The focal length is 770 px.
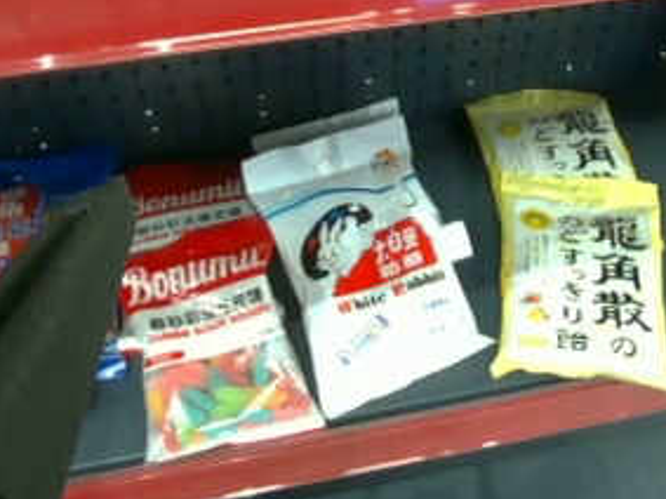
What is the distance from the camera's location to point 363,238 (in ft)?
1.985

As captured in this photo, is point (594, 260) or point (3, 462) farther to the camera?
point (594, 260)

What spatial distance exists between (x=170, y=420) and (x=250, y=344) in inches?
3.02

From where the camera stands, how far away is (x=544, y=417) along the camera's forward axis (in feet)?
1.937

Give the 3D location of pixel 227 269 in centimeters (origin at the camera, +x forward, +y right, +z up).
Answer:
(59.0, -7.8, -1.5)

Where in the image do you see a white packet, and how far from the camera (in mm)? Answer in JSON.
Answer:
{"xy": [368, 255], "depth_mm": 600}

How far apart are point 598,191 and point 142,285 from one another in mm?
380

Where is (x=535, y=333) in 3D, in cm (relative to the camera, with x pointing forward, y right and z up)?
(57.9, 15.2, -6.3)

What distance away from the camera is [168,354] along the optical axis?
0.575 m

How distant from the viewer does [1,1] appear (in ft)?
0.733

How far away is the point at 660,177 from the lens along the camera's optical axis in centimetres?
68.6

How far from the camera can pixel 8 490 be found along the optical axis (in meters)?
0.086

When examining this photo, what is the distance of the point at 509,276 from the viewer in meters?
0.613

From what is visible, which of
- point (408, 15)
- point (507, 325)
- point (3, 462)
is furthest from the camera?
point (507, 325)

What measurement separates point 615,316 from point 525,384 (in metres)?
0.086

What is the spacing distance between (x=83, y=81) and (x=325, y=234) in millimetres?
236

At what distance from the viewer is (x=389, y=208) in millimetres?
617

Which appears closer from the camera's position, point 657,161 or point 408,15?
point 408,15
